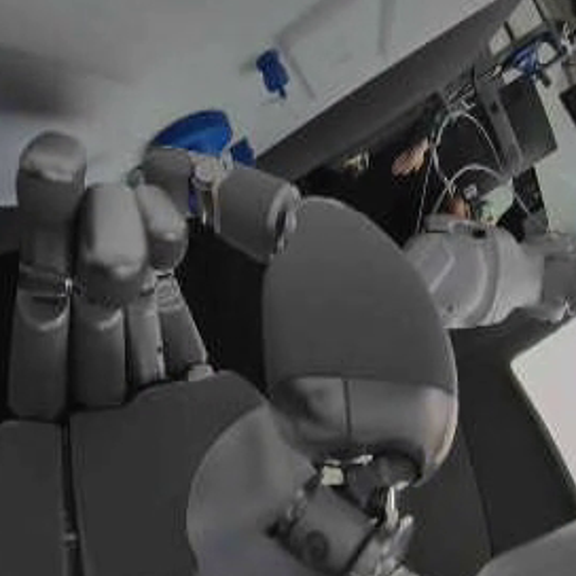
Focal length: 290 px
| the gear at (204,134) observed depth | 15.0 cm |
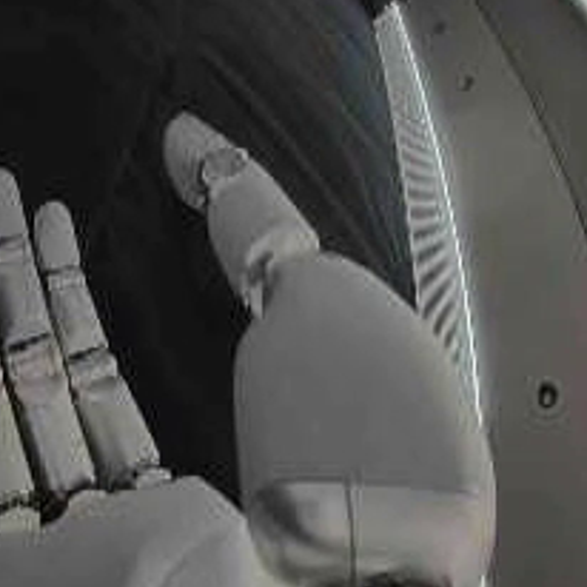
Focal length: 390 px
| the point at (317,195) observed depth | 115.7 cm |
